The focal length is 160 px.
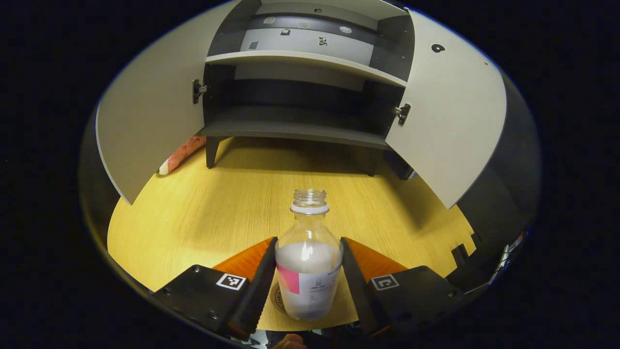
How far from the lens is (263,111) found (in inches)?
14.02

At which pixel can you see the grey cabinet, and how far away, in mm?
(295, 128), 281 mm

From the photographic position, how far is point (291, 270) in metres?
0.096

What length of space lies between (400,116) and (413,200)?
239mm

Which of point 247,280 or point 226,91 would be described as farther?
point 226,91

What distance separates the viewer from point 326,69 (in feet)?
1.185

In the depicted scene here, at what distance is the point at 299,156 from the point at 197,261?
1.144ft

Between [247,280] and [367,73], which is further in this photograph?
[367,73]

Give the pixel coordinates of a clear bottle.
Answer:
(308,272)

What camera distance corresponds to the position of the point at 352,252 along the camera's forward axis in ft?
0.365

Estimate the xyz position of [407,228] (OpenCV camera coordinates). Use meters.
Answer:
(0.206, 0.122, 0.262)

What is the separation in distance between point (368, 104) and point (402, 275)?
1.600 feet

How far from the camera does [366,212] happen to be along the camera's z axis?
11.17 inches

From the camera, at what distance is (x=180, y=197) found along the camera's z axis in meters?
0.229

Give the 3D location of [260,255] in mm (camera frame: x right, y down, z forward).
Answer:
(-39, 71, 104)

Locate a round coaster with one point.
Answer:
[277,296]

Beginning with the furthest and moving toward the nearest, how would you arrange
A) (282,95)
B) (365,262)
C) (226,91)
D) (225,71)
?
(282,95)
(226,91)
(225,71)
(365,262)

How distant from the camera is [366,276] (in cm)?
7.4

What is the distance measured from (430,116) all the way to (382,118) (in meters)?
0.167

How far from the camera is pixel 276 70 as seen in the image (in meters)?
0.370
